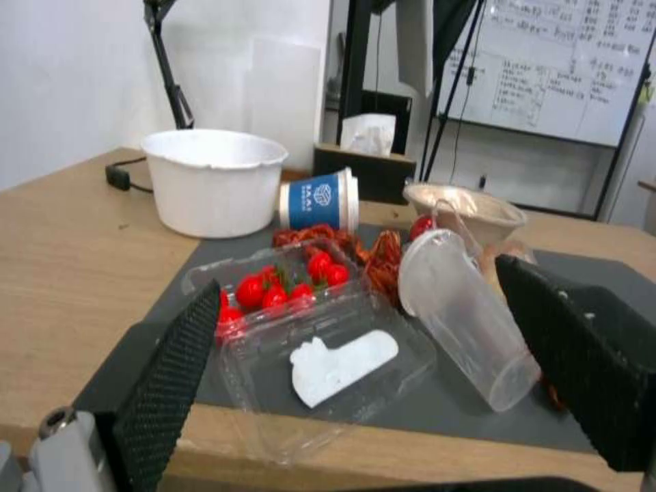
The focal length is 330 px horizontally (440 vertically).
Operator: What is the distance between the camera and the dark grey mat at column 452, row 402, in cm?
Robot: 29.6 centimetres.
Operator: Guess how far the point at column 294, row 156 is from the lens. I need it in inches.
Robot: 30.7 inches.
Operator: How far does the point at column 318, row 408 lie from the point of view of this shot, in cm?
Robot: 27.0 centimetres.
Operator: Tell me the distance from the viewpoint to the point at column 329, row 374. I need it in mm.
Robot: 297 millimetres.
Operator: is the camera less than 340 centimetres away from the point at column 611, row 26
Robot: Yes.
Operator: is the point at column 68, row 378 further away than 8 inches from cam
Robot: Yes.
